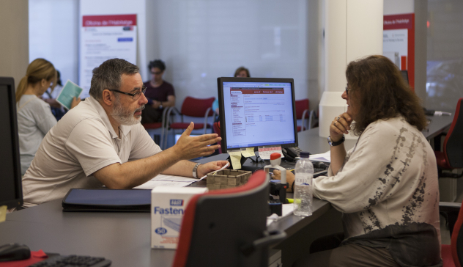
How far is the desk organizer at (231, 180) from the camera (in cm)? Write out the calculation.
Endpoints: (206, 179), (251, 175)
Real span: about 17.1 cm
Apparent span = sqrt((251 - 206)^2 + (179 - 175)^2) = 45 px
Focal length: about 410 px
Distance from the camera = focal length * real span / apparent span = 410 * 17.1 / 45 = 155.8 cm
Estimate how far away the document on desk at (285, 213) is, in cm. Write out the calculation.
Endpoints: (266, 219), (293, 204)
Real span: about 9.6 cm
Apparent span = sqrt((293 - 266)^2 + (219 - 204)^2) = 31 px
Distance from the camera = focal length * real span / apparent span = 410 * 9.6 / 31 = 127.0 cm
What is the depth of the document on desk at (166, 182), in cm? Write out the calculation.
Endpoints: (138, 185), (199, 180)
Real span: about 26.9 cm
Apparent span = sqrt((199 - 138)^2 + (185 - 180)^2) = 61 px
Distance from the camera = focal length * real span / apparent span = 410 * 26.9 / 61 = 180.8 cm
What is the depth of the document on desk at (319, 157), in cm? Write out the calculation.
Endpoints: (309, 157), (330, 156)
Real span: about 11.7 cm
Apparent span = sqrt((330 - 309)^2 + (157 - 156)^2) = 21 px
Distance from the camera = focal length * real span / apparent span = 410 * 11.7 / 21 = 228.4 cm
